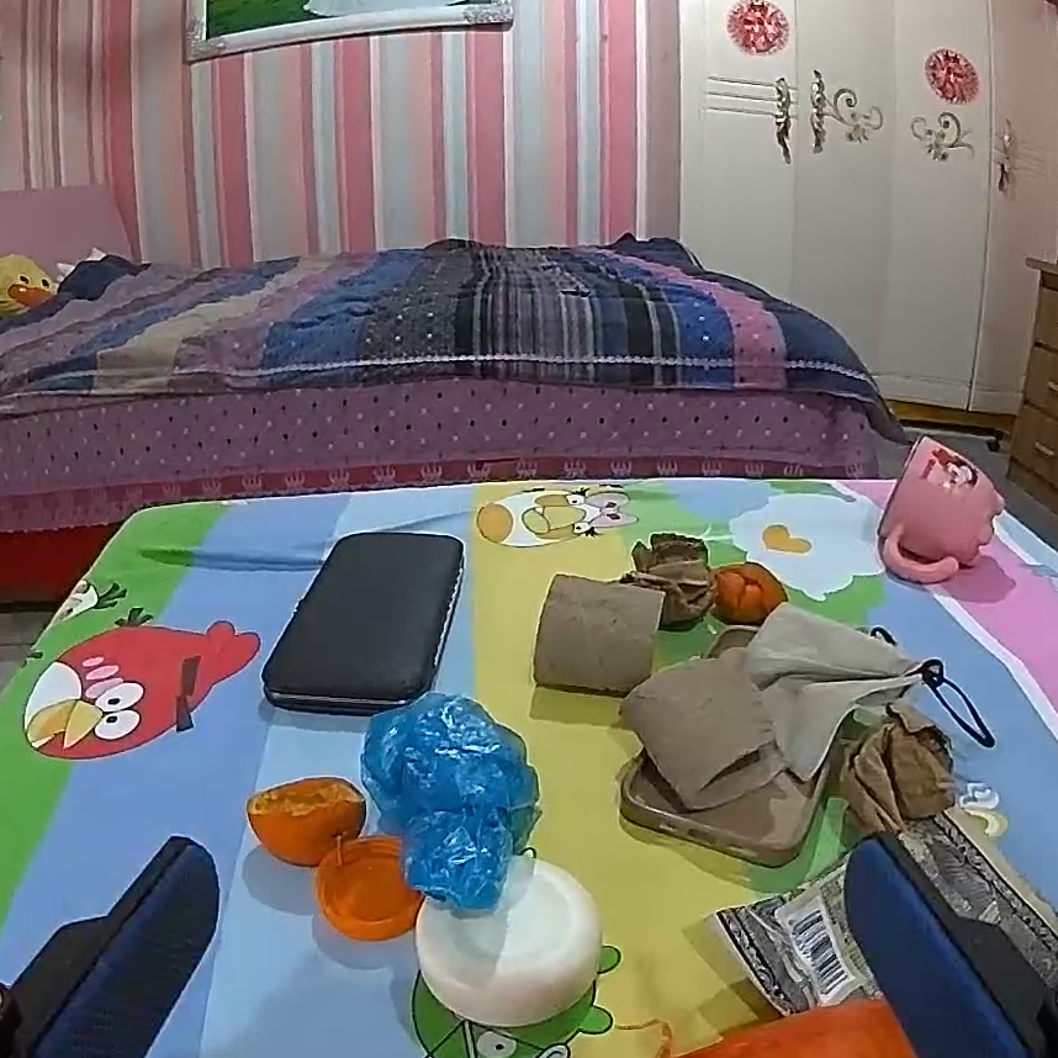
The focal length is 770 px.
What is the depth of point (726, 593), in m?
0.40
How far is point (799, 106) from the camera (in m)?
1.99
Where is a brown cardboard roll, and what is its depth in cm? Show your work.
Location: (598, 628)
Endpoints: (538, 627), (653, 647)
Span in pixels = sqrt((653 - 538)**2 + (647 - 627)**2) = 117 px
Real span ~ 5.3 cm
Distance from the camera = focal length * real span / span in pixels = 770 * 5.3 / 117 = 34.9 cm
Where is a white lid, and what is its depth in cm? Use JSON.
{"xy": [516, 962], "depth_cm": 21.7}
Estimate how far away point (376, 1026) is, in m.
0.21
